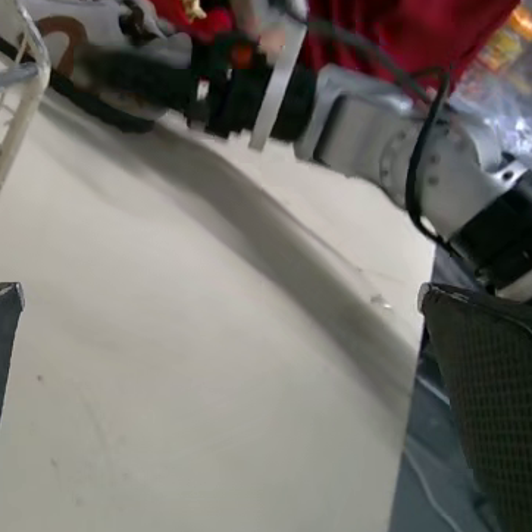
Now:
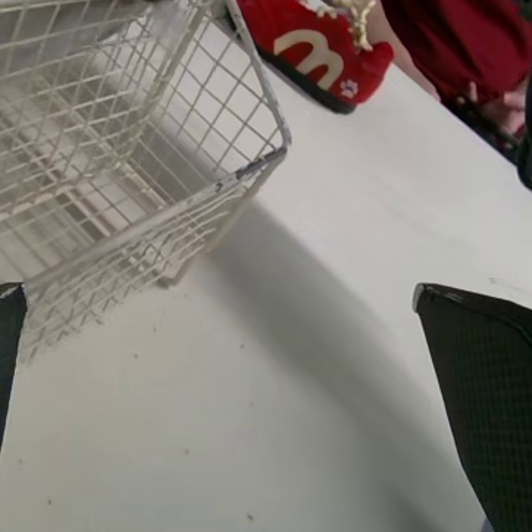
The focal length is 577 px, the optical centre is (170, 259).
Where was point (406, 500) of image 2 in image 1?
out of view
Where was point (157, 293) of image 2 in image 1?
out of view
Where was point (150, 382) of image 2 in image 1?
out of view
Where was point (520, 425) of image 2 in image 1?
on the gripper
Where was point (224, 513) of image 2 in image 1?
out of view
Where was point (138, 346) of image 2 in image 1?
out of view
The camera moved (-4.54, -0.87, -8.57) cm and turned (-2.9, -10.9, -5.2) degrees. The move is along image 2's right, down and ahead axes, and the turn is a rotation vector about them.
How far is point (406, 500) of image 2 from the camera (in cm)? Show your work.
Same point in image 1: out of view, so can't triangulate
Estimated depth ≈ 28.1 cm
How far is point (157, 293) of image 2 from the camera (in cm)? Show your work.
Same point in image 1: out of view, so can't triangulate
Estimated depth ≈ 29.7 cm
